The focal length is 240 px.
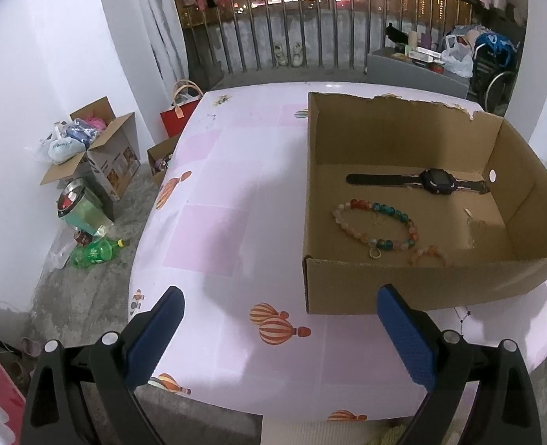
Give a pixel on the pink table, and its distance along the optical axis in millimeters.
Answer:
(233, 216), 297 millimeters

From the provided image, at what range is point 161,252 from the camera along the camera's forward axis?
28.4 cm

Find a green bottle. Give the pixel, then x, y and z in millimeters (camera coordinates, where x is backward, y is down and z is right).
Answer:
(95, 252), at (-813, 125, -756)

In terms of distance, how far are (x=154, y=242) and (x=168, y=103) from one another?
120.3 cm

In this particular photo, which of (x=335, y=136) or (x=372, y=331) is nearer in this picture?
(x=372, y=331)

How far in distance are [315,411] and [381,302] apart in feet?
0.48

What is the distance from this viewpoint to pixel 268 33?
1688 mm

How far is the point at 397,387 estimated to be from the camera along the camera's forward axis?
159 millimetres

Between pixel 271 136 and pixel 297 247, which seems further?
pixel 271 136

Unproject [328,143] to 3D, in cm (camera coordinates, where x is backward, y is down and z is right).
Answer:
(-30.0, -10.5, 7.1)

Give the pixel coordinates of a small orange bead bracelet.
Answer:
(429, 256)

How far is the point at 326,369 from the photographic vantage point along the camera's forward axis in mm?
182

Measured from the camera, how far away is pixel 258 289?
0.24m

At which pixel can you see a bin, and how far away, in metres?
(83, 212), 0.830 metres

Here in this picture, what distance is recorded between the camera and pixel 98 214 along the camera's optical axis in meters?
0.90

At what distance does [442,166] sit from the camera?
0.950ft

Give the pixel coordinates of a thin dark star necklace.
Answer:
(463,319)

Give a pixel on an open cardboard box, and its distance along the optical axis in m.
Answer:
[417,282], 0.129 m

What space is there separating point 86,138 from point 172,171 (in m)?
0.87

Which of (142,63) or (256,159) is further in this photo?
(142,63)

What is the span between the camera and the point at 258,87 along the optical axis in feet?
1.80

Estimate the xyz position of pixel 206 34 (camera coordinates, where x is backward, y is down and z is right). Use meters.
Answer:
(-1.691, -1.762, -0.649)

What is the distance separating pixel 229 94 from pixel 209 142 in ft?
0.75
